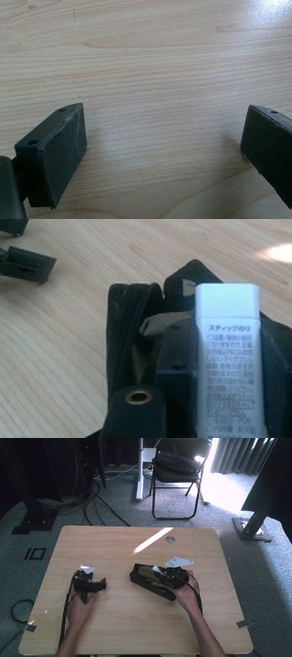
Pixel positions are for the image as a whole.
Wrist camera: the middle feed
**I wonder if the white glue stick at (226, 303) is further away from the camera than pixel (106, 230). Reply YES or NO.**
NO

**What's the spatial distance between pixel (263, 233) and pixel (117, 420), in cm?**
Approximately 29.8 centimeters.

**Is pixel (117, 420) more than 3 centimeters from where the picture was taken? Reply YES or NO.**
YES

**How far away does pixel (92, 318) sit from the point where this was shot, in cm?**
It's 27.0 centimeters away.

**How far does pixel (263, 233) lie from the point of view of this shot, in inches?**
The camera is 12.3 inches from pixel (263, 233).

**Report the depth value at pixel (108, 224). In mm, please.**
The depth is 350 millimeters.

